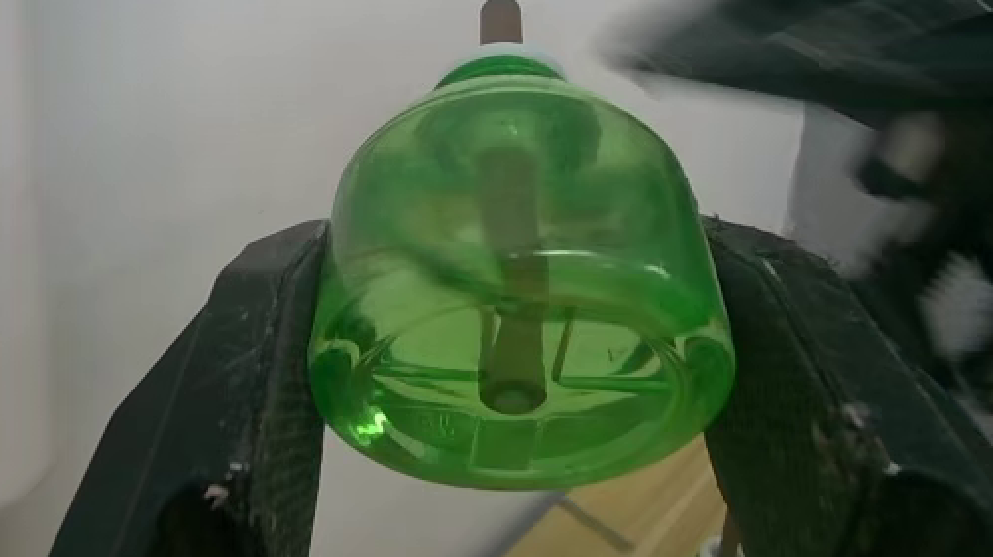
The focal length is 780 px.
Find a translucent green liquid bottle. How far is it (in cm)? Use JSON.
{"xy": [524, 326], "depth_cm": 7.3}
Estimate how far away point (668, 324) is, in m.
0.072
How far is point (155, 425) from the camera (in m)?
0.063
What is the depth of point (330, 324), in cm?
7.6
